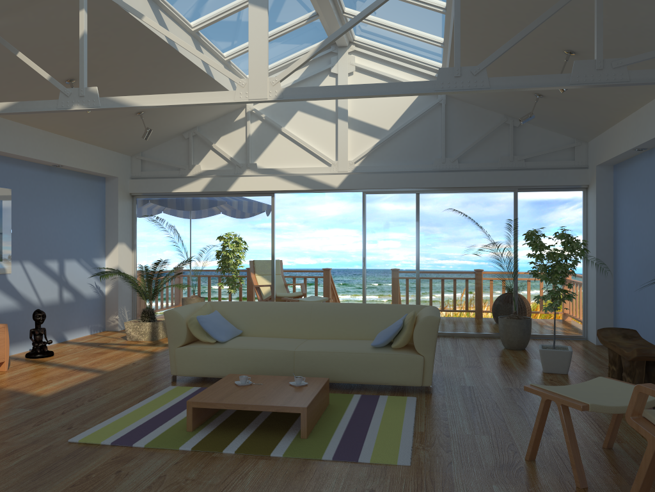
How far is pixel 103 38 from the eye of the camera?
5.20m

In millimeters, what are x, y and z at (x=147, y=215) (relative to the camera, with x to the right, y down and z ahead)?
(-2696, -455, 8493)

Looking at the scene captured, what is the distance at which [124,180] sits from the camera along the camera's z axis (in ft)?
27.2

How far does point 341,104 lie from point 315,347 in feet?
13.6

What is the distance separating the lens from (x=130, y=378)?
522 cm

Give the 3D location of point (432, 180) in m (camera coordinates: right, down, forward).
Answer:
(1.41, -0.88, 7.63)

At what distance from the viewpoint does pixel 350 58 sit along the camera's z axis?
25.8ft

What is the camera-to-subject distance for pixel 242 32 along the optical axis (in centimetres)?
674

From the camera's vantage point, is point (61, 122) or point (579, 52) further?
point (61, 122)

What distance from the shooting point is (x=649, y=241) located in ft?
19.0

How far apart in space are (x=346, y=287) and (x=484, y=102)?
26.1 ft

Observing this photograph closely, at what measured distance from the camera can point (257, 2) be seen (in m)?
3.99

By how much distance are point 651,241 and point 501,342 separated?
2.19m

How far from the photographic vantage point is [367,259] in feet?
25.8

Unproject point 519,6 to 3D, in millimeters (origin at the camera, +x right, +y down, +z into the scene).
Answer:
(1481, -1851, 4384)

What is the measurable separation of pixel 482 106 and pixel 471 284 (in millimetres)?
2364

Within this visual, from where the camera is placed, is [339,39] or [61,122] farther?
[339,39]

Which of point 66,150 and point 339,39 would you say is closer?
point 66,150

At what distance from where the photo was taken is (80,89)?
4.24m

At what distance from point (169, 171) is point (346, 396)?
16.7 feet

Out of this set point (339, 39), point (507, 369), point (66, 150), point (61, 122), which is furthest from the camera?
point (339, 39)

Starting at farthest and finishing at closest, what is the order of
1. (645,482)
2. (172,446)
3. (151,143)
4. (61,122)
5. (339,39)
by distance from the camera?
(151,143) → (339,39) → (61,122) → (172,446) → (645,482)

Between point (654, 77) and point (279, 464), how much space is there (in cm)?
326
